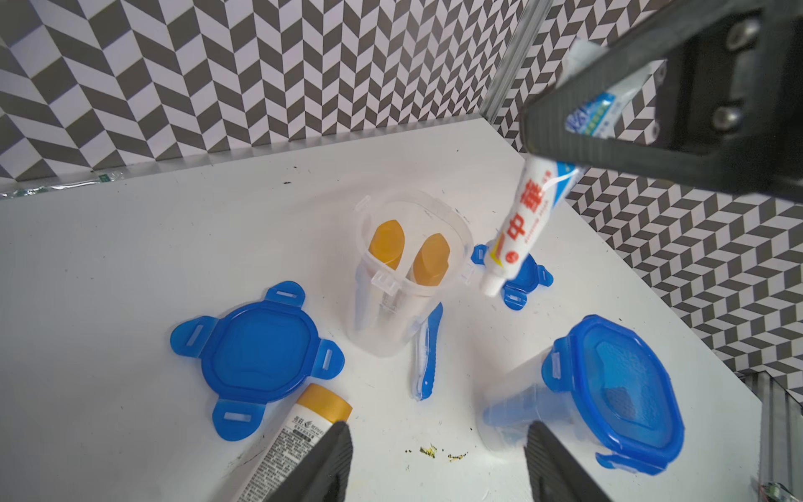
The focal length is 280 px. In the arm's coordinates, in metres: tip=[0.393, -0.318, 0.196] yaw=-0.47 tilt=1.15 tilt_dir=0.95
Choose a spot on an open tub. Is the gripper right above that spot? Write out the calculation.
Open tub: pixel (382, 339)
Where the gripper would land: (355, 469)
Error right in the image ≈ 0.004 m
Error up in the image ≈ 0.087 m
Image right, in the arm's axes = (cos(yaw), sin(yaw)) = (cos(-0.47), sin(-0.47)) = (0.892, -0.453)
Image up, in the arm's axes = (-sin(yaw), cos(yaw)) = (0.453, 0.892)
Move = error right * image right + error up * image up = 0.004 * (0.892, -0.453) + 0.087 * (0.453, 0.892) = (0.043, 0.076) m
New position = tip + move = (0.393, -0.318) + (0.043, 0.076) = (0.436, -0.242) m
Distance to move = sqrt(0.043^2 + 0.076^2) = 0.087 m
Lined up (within 0.02 m)? 0.087 >= 0.02, so no
